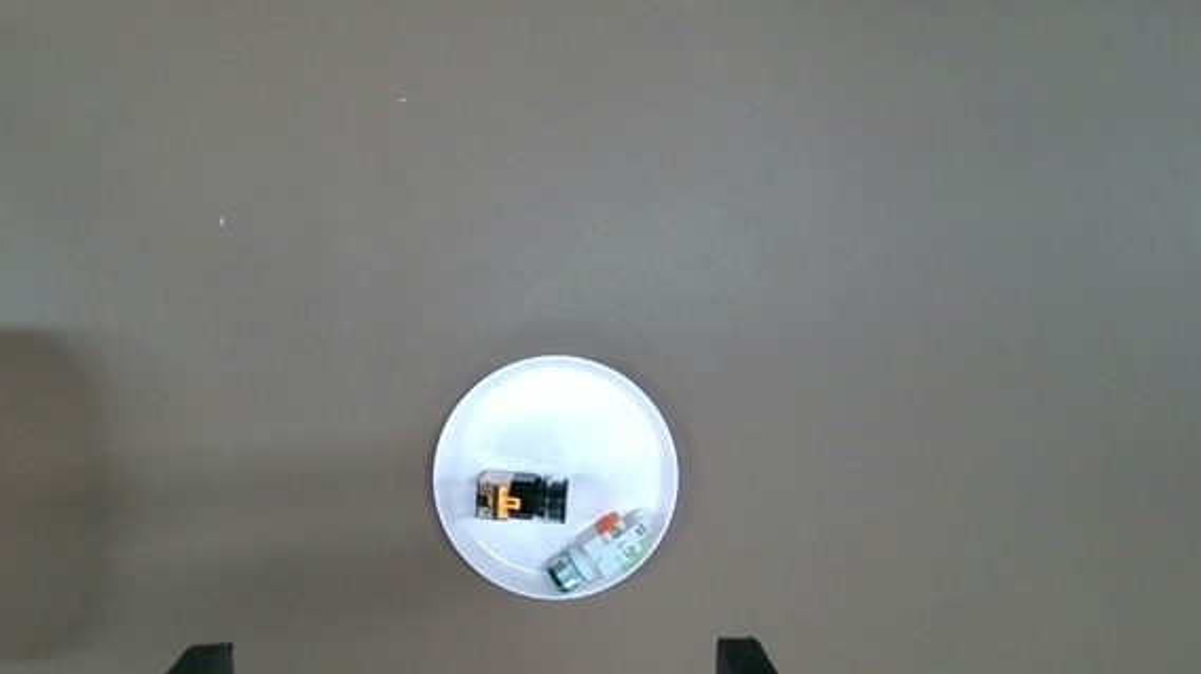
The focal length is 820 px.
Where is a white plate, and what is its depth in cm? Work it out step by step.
Pixel: (559, 417)
Endpoints: (434, 478), (677, 478)
Span in the image = 677 - 434 = 243 px
True span ≈ 18.5 cm
Distance from the camera = focal length × true span / span in the image = 820 × 18.5 / 243 = 62.4 cm
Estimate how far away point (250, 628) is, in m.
0.634
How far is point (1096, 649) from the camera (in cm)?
63.9
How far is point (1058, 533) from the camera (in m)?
0.638
